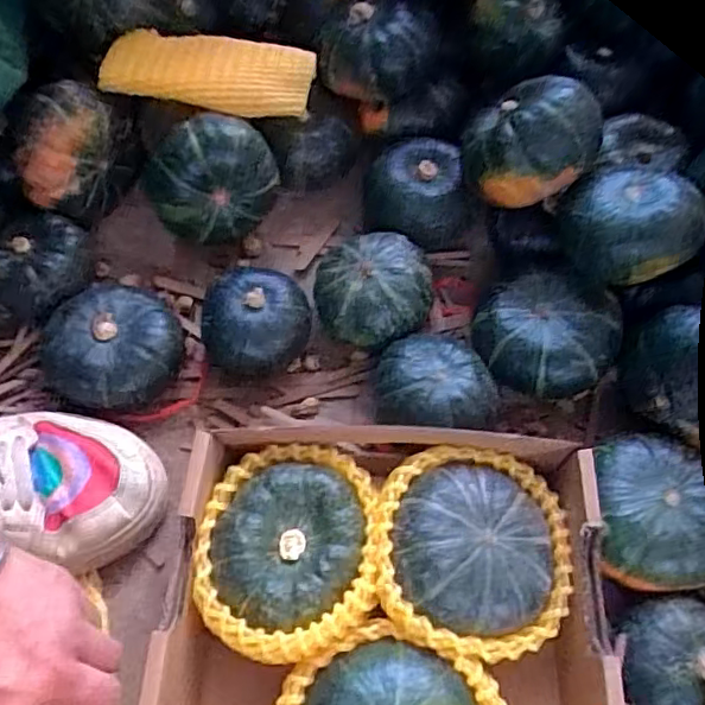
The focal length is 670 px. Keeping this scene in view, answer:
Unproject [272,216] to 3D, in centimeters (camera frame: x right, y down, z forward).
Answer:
(-6.2, -10.5, 51.8)

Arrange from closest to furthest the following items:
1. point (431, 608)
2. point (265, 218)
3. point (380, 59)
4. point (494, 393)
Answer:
1. point (431, 608)
2. point (494, 393)
3. point (380, 59)
4. point (265, 218)

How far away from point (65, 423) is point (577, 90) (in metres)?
0.38

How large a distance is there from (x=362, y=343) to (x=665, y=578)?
0.745 ft

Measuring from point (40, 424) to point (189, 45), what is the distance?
280mm

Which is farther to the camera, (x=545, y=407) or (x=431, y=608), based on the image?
(x=545, y=407)

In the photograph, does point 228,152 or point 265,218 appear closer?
point 228,152

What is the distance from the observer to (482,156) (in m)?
0.45

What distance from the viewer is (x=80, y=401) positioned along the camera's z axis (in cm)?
42.7

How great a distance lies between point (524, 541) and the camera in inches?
14.23

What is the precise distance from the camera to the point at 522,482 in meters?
0.39

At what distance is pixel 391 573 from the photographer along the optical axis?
0.35 m

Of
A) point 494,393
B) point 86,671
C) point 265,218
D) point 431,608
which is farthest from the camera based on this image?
point 265,218

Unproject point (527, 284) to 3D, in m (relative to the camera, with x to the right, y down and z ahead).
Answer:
(0.116, -0.045, 0.444)

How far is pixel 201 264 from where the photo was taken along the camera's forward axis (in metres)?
0.51

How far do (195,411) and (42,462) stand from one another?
0.325ft

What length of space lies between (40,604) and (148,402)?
166mm

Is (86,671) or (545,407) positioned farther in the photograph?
(545,407)

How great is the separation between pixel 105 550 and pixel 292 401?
0.483ft

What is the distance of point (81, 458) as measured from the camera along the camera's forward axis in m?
0.40

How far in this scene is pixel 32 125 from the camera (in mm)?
440

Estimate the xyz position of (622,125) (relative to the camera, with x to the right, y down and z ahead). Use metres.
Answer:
(0.198, -0.167, 0.492)

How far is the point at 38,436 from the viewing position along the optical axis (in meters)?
0.40
